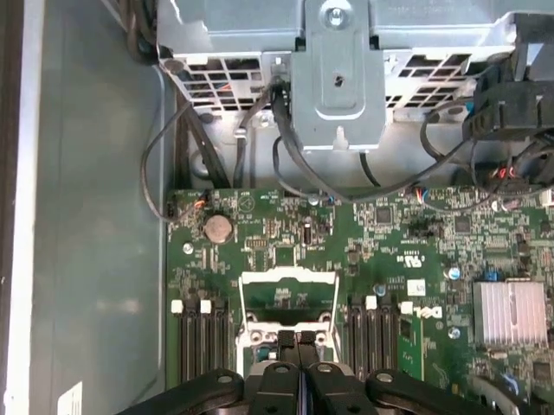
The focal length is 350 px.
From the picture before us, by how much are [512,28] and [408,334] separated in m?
0.189

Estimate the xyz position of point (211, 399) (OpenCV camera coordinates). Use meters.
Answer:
(-0.018, 0.053, 0.096)

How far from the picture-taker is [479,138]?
20.6cm

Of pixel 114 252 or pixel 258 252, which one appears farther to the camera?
pixel 258 252

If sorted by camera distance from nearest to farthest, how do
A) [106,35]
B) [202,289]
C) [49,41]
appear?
[49,41] < [106,35] < [202,289]

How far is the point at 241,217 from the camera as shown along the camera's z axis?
10.16 inches

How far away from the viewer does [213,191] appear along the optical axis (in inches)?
10.26

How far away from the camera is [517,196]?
24.8cm

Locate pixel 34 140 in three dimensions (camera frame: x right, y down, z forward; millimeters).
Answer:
(-81, -24, 114)

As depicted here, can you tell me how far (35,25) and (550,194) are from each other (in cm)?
31.8

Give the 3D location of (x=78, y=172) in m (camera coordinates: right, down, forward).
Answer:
(-0.089, -0.018, 0.155)

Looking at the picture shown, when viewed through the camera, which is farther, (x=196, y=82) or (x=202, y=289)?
(x=202, y=289)

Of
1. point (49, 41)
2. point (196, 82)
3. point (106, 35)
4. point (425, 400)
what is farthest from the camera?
point (196, 82)

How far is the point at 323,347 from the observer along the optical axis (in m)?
0.245

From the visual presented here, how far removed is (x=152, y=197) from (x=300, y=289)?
0.125m

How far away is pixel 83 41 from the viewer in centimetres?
16.0

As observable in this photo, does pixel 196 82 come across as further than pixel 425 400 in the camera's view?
Yes

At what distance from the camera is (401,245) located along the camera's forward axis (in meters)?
0.253

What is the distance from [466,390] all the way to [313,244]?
5.52 inches

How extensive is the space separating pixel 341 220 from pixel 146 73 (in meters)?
0.171

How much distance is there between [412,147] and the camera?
27.3cm

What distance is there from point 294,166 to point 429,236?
11.3 cm

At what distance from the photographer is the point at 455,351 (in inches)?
9.71
